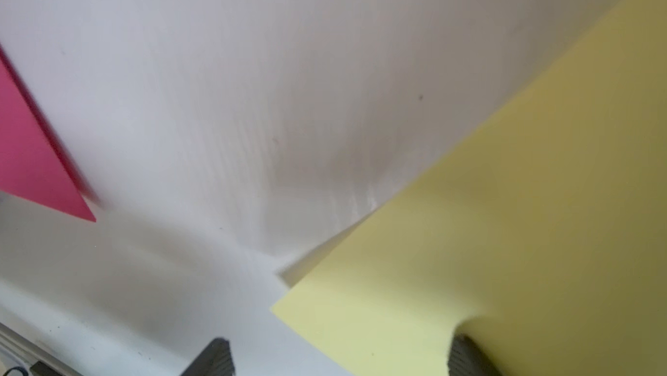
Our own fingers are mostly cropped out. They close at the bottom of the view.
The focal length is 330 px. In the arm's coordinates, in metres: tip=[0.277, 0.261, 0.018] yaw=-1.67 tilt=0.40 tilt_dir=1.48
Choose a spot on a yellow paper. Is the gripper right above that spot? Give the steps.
Yellow paper: pixel (570, 190)
Spot straight below the gripper: (356, 316)
Error right in the image ≈ 0.045 m
Error up in the image ≈ 0.056 m
Image right, in the arm's axes = (cos(yaw), sin(yaw)) = (cos(-1.67), sin(-1.67)) = (-0.099, -0.995)
Image up, in the arm's axes = (-sin(yaw), cos(yaw)) = (0.995, -0.099)
Move = error right × image right + error up × image up = 0.045 × (-0.099, -0.995) + 0.056 × (0.995, -0.099) = (0.051, -0.050) m
Target = tip + move = (0.277, 0.261) + (0.051, -0.050) = (0.328, 0.211) m
Length of the move = √(0.051² + (-0.050)²) = 0.071 m
Lined up (within 0.02 m)? 0.071 ≥ 0.02, so no
